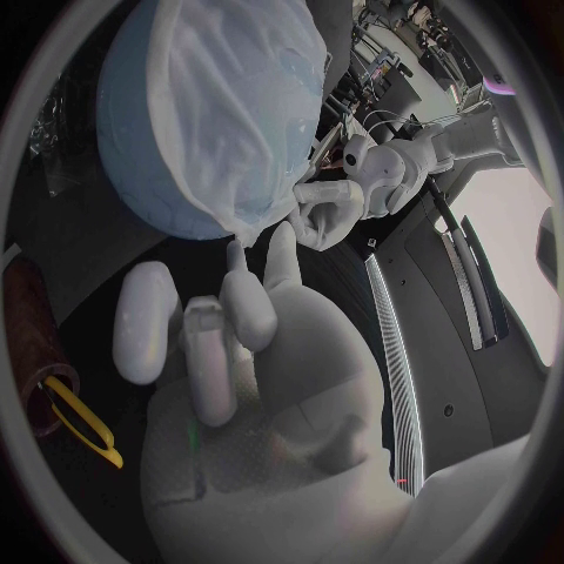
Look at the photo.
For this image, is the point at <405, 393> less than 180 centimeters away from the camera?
Yep
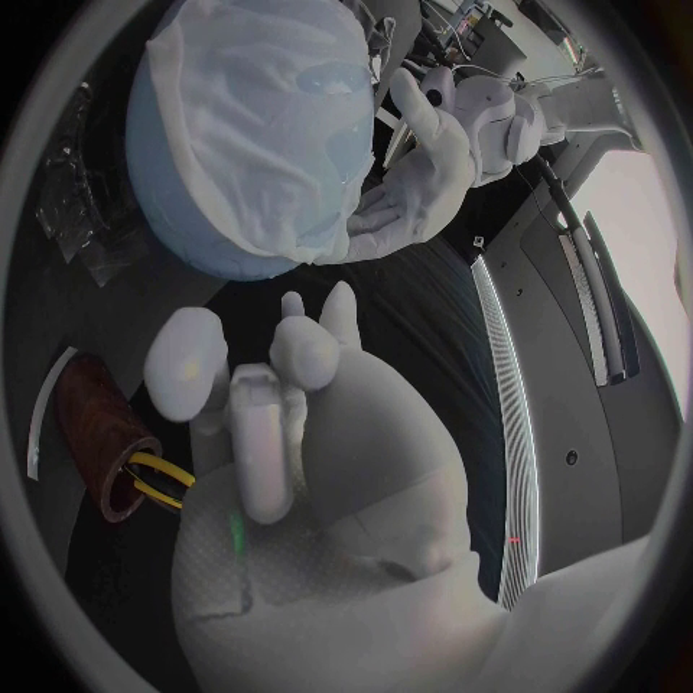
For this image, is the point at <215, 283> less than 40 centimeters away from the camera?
Yep
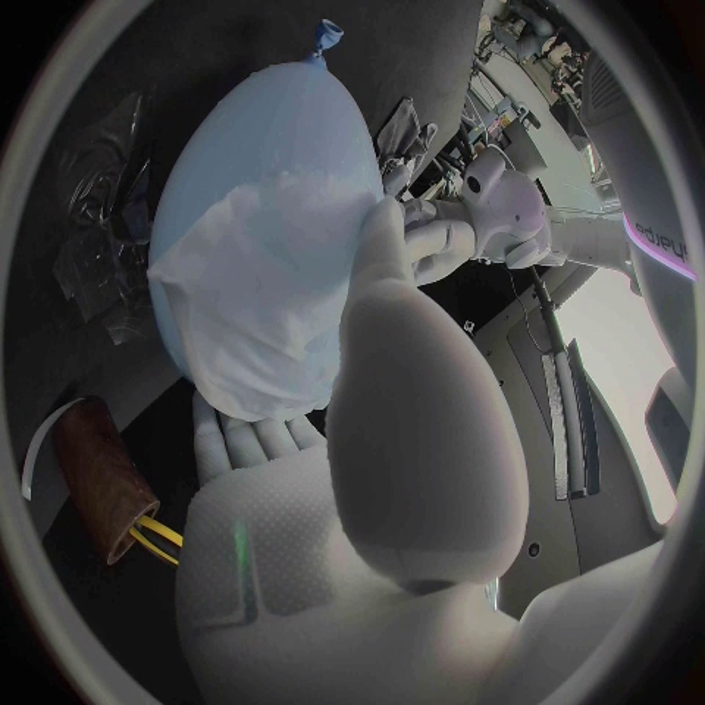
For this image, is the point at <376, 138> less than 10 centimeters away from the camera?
Nope
